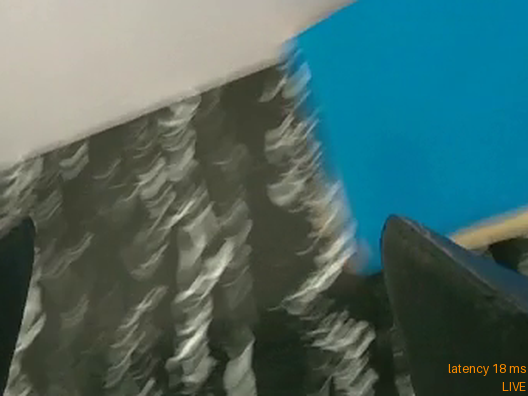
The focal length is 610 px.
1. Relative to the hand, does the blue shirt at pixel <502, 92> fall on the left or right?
Right.
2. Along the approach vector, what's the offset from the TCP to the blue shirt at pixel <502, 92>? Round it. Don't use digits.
Twenty-three centimetres.
